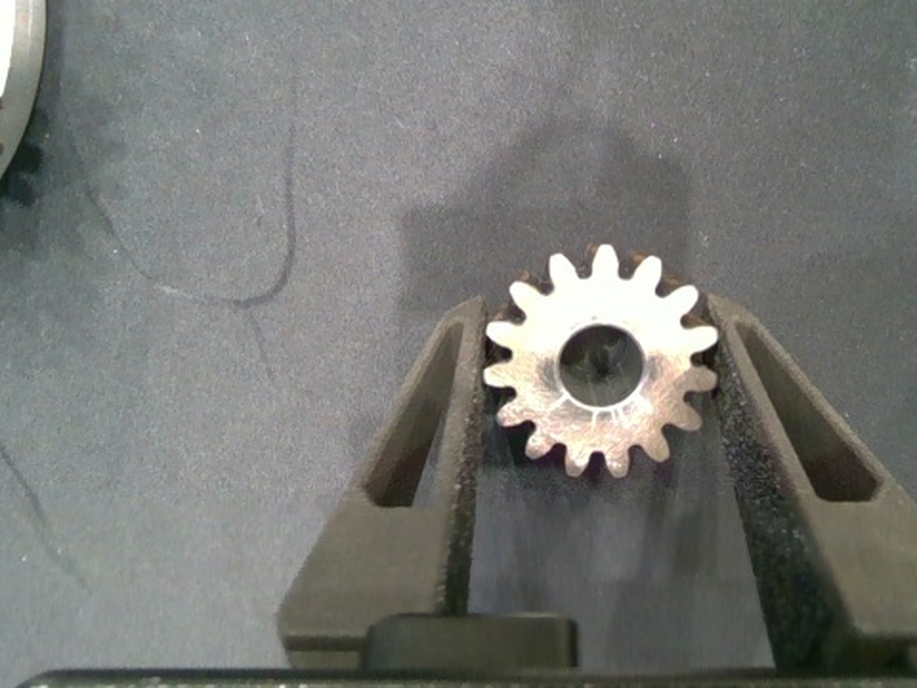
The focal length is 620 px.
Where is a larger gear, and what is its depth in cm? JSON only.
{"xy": [600, 373], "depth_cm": 12.5}
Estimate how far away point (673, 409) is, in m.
0.110
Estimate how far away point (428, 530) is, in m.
0.073
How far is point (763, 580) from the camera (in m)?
0.089
